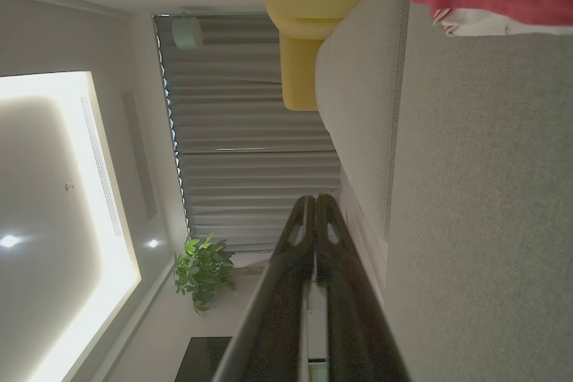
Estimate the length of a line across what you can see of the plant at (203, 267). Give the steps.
True size ≈ 71.6 cm
Opposite edges: (202, 243), (205, 310)
Apparent size = √((205 - 202)² + (310 - 243)²) = 67 px
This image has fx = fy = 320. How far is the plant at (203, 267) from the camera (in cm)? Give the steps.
Depth = focal length · true size / apparent size = 320 · 71.6 / 67 = 342.0 cm
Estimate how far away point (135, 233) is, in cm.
342.5
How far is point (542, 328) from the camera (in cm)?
15.7
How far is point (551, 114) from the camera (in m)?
0.150
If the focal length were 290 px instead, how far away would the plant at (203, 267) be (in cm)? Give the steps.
Depth = focal length · true size / apparent size = 290 · 71.6 / 67 = 309.9 cm
